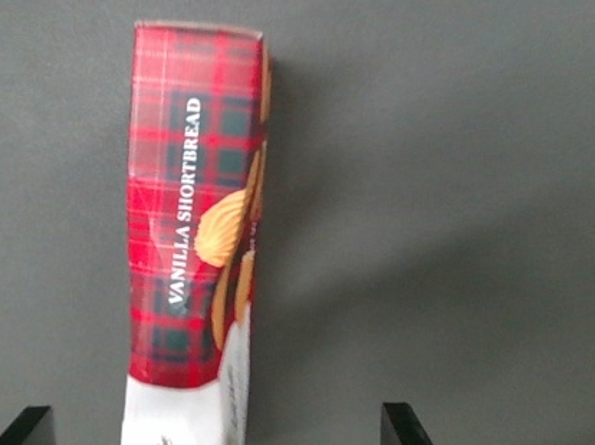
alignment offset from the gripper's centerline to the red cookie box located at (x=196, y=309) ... Left 0.7cm, then up 2.4cm.
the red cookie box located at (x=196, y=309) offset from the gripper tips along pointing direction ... 2.1cm.
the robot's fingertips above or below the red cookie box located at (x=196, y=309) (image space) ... Below.
